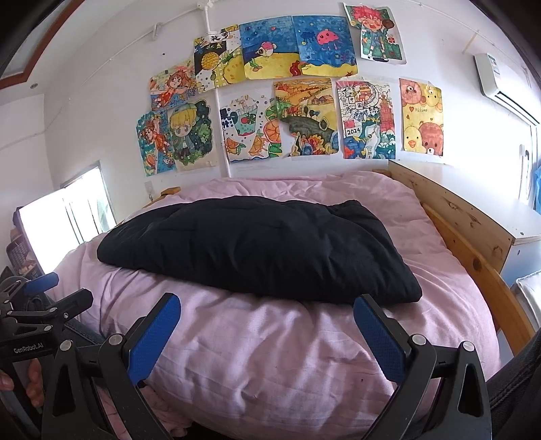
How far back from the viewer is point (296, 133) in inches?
33.04

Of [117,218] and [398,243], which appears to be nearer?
[398,243]

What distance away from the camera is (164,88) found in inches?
30.77

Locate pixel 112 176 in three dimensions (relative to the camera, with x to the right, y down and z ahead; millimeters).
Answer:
(-1104, -424, 1118)

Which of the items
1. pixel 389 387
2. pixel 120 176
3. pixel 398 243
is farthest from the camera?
pixel 120 176

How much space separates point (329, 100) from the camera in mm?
732

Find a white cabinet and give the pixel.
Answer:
(527, 237)

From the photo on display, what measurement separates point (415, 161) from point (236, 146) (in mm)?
872

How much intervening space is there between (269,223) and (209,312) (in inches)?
5.32

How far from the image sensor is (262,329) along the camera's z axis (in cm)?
22.0

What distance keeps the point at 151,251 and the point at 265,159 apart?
77.1 cm

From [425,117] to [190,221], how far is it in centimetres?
108.6

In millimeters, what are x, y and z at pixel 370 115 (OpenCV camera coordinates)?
(456, -534, 727)

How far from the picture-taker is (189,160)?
3.207 ft

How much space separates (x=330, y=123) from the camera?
78.6 centimetres

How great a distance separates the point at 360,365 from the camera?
0.16m

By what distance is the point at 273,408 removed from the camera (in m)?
0.16

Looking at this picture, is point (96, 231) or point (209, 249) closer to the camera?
point (209, 249)
